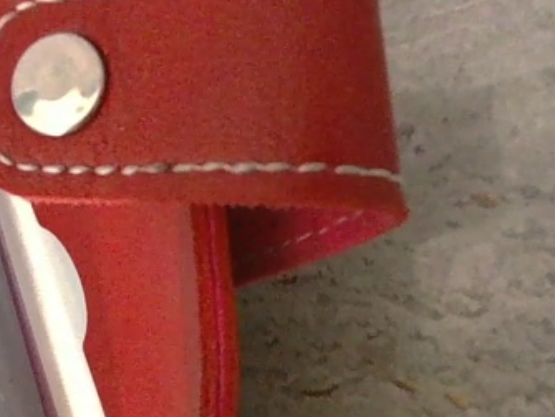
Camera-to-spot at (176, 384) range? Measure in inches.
3.5 in
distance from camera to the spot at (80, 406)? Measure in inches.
4.2 in
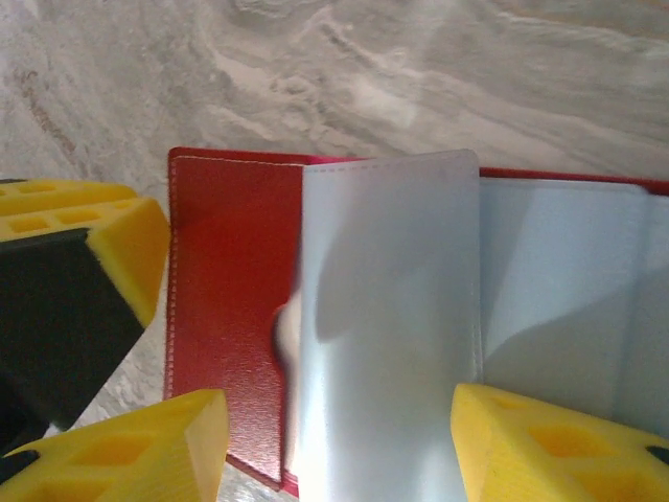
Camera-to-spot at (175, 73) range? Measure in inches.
5.7 in
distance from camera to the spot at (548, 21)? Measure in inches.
3.2 in
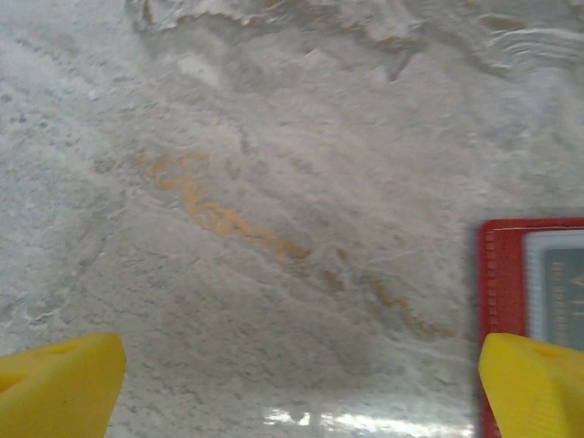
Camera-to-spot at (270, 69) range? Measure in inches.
5.0 in
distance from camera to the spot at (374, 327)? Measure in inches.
4.7 in
